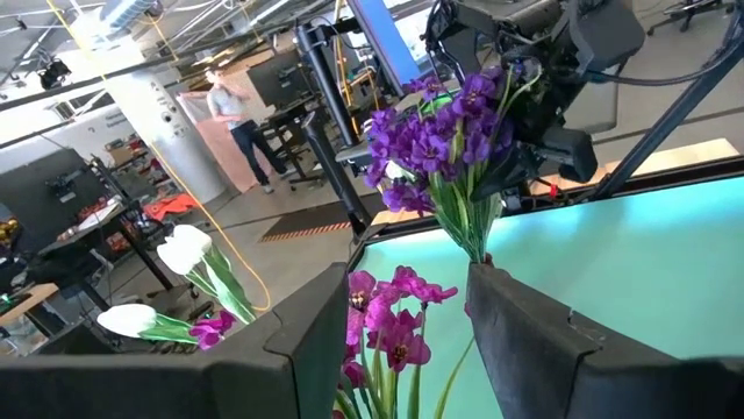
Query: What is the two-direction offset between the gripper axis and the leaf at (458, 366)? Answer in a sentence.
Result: Along its own axes, the gripper should go toward the leaf at (458, 366) by 0.097 m right and 0.298 m down.
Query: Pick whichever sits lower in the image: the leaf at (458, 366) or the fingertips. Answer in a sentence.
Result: The leaf at (458, 366) is lower in the image.
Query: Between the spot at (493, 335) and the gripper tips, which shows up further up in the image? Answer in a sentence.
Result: The gripper tips are further up in the image.
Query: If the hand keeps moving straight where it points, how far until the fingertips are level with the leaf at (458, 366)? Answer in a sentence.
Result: Along the gripper's pointing direction, the leaf at (458, 366) lies ahead of the fingertips by 0.295 m.
